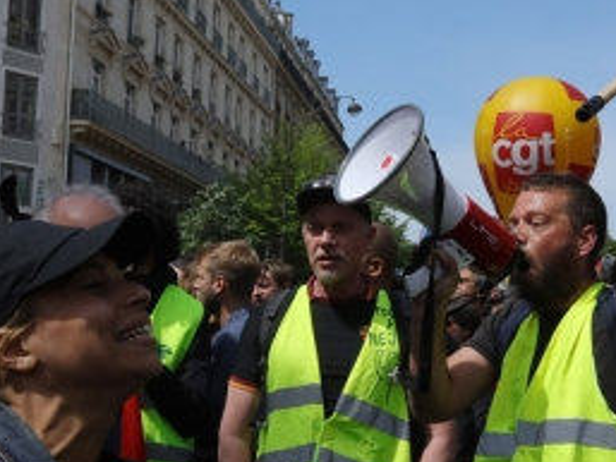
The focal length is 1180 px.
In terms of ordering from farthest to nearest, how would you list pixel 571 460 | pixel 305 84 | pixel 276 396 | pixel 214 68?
pixel 305 84, pixel 214 68, pixel 276 396, pixel 571 460

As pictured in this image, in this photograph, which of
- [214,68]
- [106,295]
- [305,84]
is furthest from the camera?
[305,84]

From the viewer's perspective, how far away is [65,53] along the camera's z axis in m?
34.3

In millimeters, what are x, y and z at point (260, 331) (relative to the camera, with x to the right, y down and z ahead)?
(-151, 322, 3797)

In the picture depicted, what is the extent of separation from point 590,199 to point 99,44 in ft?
112

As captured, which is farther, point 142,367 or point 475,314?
point 475,314

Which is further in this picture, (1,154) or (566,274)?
(1,154)

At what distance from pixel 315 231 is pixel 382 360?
448 mm

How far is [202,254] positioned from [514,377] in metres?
3.34

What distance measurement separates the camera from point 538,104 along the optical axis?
4989 mm

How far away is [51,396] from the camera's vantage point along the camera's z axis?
1.82 m

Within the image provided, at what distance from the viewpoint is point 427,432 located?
12.6 feet

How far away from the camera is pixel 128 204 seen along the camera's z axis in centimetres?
447

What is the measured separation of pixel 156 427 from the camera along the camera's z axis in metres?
4.06

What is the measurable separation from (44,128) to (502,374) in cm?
3189

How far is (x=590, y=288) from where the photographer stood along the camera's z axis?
2873mm

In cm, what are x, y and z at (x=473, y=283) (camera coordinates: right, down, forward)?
(107, 34, 758)

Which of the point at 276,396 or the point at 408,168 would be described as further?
the point at 276,396

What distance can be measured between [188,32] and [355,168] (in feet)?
139

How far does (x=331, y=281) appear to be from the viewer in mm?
3679

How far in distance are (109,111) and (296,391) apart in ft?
107

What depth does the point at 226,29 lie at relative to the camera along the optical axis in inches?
1997

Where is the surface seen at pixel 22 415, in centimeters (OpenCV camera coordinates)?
(-42, 28, 181)
